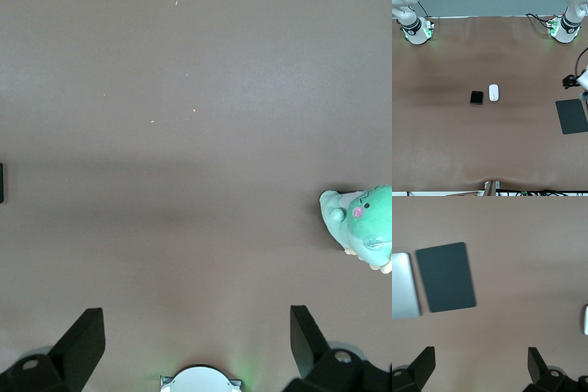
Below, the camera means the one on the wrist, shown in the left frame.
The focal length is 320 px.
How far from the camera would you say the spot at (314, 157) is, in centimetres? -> 58.4 centimetres
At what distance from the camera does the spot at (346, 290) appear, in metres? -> 0.644 metres
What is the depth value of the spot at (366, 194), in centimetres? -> 46.4 centimetres
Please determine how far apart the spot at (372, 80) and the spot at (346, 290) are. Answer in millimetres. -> 420 millimetres
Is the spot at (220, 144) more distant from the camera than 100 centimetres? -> no
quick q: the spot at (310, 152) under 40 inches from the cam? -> yes
